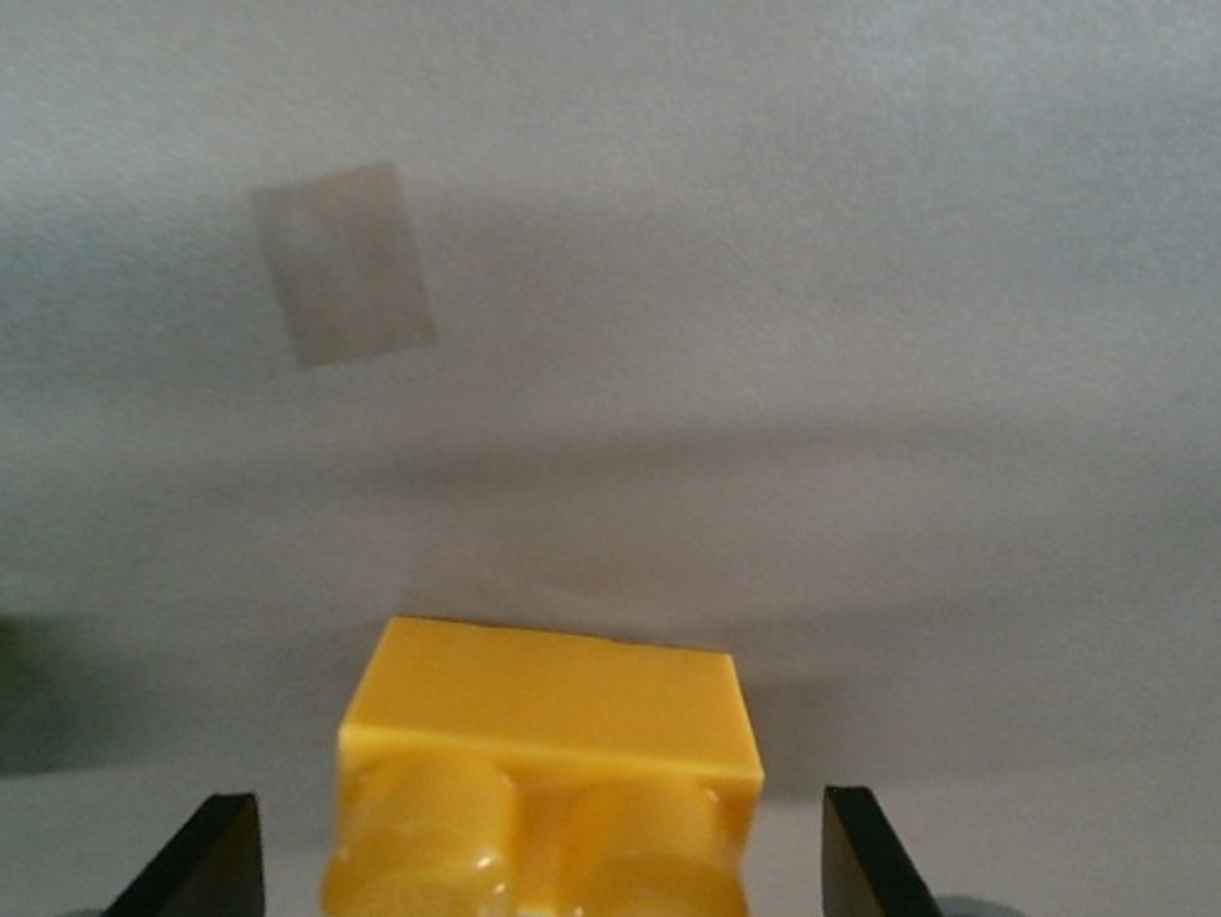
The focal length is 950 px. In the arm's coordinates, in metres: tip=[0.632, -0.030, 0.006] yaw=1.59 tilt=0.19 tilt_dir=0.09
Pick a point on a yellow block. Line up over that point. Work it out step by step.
Yellow block: pixel (567, 780)
Spot straight below the gripper: (546, 808)
Error right in the picture ≈ 0.004 m
Error up in the picture ≈ 0.017 m
Picture right, in the arm's axes = (cos(yaw), sin(yaw)) = (cos(1.59), sin(1.59)) = (-0.019, 1.000)
Picture up, in the arm's axes = (-sin(yaw), cos(yaw)) = (-1.000, -0.019)
Move = error right · picture right + error up · picture up = 0.004 · (-0.019, 1.000) + 0.017 · (-1.000, -0.019) = (-0.017, 0.004) m
New position = tip + move = (0.632, -0.030) + (-0.017, 0.004) = (0.615, -0.026) m
Length of the move = √((-0.017)² + 0.004²) = 0.017 m
Lined up already (within 0.02 m)? 0.017 < 0.02, so yes
